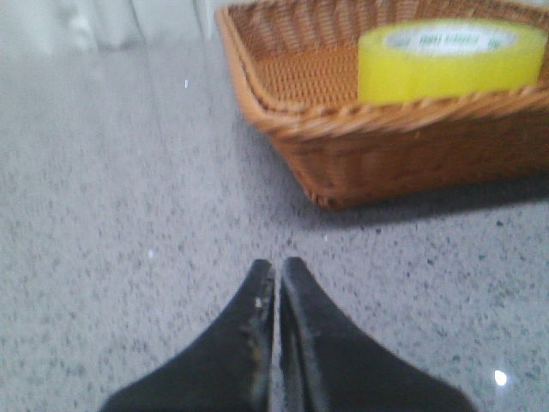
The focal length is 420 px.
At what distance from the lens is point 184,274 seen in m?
0.198

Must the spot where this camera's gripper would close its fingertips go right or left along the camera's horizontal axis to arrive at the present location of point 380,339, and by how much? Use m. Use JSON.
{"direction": "right", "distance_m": 0.040}

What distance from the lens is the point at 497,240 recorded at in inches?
7.88

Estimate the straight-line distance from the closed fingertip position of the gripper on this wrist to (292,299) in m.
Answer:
0.032

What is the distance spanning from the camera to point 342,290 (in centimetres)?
18.2

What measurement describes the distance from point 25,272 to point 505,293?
218 millimetres

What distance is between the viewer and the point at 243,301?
8.6 cm

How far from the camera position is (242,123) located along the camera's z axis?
338 mm

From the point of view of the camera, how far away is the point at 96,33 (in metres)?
0.583

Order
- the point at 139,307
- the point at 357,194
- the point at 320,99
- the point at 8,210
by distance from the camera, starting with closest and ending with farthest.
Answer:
the point at 139,307
the point at 357,194
the point at 8,210
the point at 320,99

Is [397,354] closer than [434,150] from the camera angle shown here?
Yes

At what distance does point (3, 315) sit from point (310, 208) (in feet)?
0.497

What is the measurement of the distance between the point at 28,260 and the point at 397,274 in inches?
7.08

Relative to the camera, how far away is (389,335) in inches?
6.36

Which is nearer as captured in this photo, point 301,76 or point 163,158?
point 163,158

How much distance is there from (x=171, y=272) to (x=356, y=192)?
3.90 inches

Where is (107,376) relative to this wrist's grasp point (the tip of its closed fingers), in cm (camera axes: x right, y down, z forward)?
(-6.1, 3.5, 3.9)

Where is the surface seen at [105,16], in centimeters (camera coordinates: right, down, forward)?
(-22.7, -22.9, 56.9)

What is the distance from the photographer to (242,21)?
1.430 ft

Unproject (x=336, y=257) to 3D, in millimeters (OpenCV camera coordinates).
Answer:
(29, 32, 199)

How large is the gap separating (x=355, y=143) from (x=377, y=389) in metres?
0.137

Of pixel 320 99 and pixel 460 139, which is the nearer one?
pixel 460 139

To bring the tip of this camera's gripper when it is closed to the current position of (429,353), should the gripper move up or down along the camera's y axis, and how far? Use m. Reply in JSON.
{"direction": "down", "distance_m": 0.026}

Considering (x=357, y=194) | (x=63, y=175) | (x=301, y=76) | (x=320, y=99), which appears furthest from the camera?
(x=301, y=76)

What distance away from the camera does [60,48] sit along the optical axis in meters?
0.592

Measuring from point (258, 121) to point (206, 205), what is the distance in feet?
0.271

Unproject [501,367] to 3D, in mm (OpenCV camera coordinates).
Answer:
(78, 62, 147)
